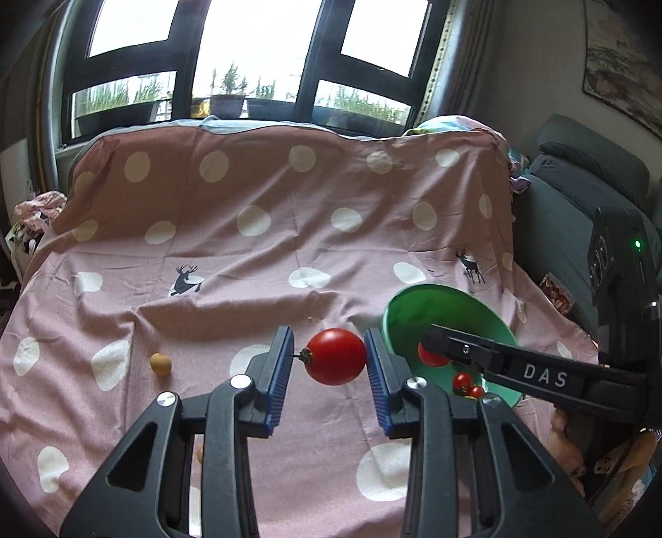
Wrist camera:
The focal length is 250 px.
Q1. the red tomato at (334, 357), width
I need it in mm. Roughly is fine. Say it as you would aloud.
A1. twenty-seven millimetres

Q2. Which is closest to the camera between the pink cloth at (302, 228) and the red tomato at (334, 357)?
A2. the red tomato

